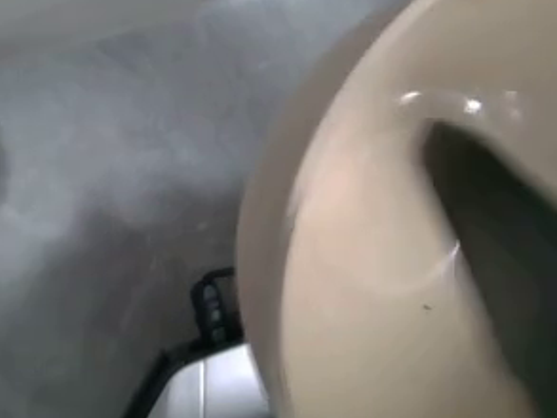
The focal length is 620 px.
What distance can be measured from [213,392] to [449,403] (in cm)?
38.5

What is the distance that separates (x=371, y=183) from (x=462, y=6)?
0.164 feet

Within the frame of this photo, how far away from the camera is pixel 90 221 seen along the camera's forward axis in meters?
0.69

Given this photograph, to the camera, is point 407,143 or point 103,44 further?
point 103,44

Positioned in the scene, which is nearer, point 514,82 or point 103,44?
point 514,82

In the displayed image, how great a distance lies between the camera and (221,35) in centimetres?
71.8

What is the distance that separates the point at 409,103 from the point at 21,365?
2.120ft

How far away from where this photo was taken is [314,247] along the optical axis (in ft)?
0.55

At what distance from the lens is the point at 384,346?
0.573 ft

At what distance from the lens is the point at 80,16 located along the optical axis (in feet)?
1.74

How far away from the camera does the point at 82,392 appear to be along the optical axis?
0.71 metres

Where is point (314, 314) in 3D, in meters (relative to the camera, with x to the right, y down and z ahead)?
(0.008, 0.027, 0.163)

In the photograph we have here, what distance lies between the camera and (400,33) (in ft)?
0.47

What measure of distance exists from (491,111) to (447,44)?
0.03 meters

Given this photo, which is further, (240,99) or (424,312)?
(240,99)

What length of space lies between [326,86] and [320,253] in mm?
47

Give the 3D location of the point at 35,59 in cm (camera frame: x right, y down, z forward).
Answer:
(-27.7, -17.1, 66.2)

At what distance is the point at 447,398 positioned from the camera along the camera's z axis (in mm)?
172

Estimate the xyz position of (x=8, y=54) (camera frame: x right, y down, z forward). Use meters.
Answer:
(-0.269, -0.155, 0.573)

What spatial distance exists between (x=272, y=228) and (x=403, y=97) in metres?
0.06

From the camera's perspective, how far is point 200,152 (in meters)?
0.72
